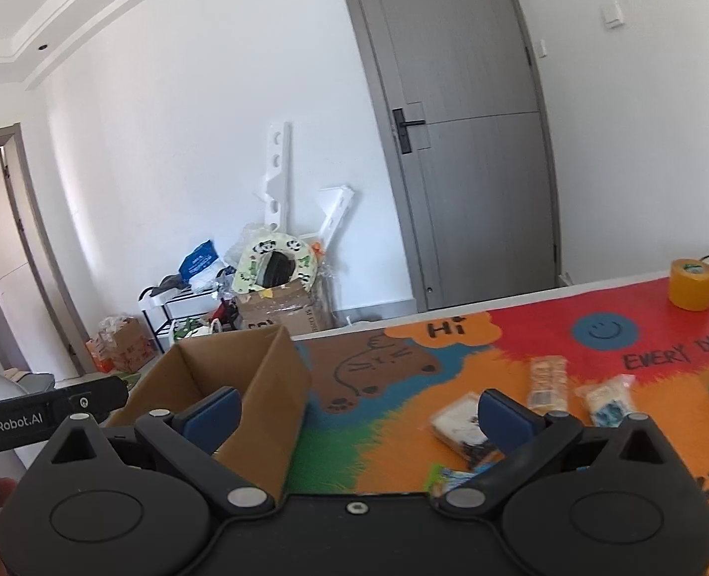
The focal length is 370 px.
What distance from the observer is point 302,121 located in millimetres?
1729

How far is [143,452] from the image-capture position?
0.241 ft

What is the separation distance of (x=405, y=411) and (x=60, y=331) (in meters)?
2.944

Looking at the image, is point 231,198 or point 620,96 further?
point 231,198

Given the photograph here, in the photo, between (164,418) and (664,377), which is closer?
(164,418)

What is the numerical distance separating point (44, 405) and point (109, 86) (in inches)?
97.34

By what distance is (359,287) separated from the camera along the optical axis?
6.693 feet

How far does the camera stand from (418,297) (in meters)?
2.029

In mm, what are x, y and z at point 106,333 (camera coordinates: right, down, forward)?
(-1702, 293, 2134)

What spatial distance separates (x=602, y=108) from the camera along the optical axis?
3.350ft

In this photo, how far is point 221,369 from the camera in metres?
0.416

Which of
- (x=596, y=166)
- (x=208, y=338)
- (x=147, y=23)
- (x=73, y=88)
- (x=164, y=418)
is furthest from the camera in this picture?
(x=73, y=88)

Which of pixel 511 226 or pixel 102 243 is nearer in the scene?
pixel 511 226

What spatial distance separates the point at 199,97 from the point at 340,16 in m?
0.853

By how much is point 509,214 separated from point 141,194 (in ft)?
6.928

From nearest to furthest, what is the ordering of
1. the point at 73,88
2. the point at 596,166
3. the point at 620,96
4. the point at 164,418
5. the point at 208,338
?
the point at 164,418 → the point at 208,338 → the point at 620,96 → the point at 596,166 → the point at 73,88

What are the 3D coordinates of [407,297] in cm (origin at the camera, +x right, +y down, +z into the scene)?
(29.3, 5.0, 204.0)

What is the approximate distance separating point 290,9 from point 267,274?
138.7 centimetres

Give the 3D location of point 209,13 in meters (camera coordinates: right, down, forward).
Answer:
(-0.792, -1.513, 1.514)

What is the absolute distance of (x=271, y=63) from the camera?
1.620 m

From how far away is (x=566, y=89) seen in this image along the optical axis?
1.256m

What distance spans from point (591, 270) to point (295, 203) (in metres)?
1.499

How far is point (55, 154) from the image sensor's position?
6.186 feet
